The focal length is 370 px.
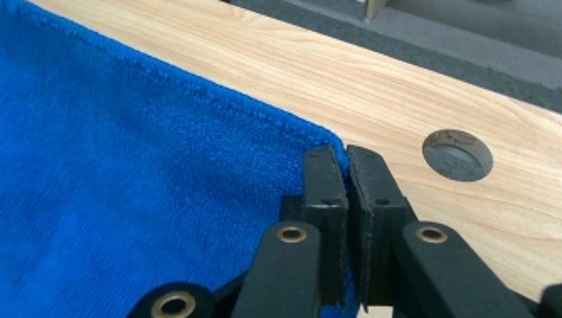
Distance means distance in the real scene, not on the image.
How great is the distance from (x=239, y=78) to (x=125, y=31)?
148 mm

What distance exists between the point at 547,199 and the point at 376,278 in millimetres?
218

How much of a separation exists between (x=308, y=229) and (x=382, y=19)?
5.091 ft

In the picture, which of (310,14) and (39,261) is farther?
(310,14)

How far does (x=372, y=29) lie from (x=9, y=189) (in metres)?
1.41

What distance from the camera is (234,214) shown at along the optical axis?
15.4 cm

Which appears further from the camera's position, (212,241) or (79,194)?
(79,194)

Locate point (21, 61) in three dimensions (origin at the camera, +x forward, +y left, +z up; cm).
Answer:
(19.5, 13.3, 5.0)

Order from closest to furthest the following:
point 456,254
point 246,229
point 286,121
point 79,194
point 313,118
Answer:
point 456,254 → point 286,121 → point 246,229 → point 79,194 → point 313,118

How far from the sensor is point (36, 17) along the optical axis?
17.8 cm

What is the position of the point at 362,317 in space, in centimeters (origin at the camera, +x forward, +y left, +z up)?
(19.2, -4.4, -8.4)

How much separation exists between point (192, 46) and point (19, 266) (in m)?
0.24

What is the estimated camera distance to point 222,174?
0.15 m

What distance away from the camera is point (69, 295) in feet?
0.60

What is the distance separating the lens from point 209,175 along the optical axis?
158mm

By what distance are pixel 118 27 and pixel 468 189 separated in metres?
0.36

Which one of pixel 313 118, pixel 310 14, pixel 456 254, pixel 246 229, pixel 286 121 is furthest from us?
pixel 310 14

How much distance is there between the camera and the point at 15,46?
7.56 inches

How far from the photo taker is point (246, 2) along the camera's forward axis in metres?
1.58

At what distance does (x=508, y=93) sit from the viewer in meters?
1.13

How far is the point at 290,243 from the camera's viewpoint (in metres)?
0.07

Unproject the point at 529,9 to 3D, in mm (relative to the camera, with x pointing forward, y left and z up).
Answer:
(1443, -1042, 629)
